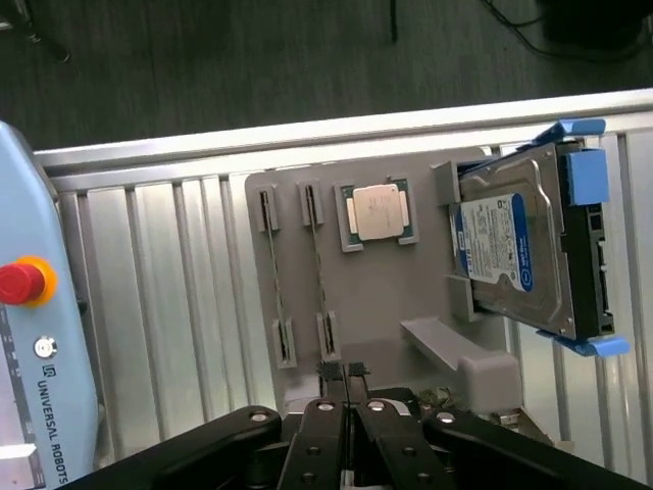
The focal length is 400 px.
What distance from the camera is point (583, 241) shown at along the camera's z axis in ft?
0.655

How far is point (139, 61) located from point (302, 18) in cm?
49.3

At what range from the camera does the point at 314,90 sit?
1187 mm

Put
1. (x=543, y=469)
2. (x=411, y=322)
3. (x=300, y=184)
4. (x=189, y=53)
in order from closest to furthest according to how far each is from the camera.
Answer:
(x=543, y=469)
(x=300, y=184)
(x=411, y=322)
(x=189, y=53)

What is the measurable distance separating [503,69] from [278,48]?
0.691 meters

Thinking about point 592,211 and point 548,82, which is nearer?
point 592,211

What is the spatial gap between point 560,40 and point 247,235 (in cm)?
135.8

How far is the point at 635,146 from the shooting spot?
0.363m

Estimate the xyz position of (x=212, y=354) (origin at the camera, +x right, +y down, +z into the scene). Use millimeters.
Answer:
(-98, 92, 350)

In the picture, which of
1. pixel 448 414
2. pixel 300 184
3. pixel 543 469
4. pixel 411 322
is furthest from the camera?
pixel 411 322

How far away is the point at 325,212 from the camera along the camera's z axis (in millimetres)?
338

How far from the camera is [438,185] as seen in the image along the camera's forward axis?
33.9 cm

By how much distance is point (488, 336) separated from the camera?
35.4 cm

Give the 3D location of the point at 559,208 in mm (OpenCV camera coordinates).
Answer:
(117, -21, 200)

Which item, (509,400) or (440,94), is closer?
(509,400)

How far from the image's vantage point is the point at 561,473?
0.253 feet

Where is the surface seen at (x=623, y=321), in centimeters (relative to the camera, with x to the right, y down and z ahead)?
(27.8, 6.6, 37.0)

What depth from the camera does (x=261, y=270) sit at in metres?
0.338

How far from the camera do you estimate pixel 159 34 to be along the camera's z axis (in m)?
1.156

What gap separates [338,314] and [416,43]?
1134mm

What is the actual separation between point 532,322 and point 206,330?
0.832 feet

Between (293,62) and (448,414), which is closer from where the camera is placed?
(448,414)

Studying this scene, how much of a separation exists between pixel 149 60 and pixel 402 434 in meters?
1.323
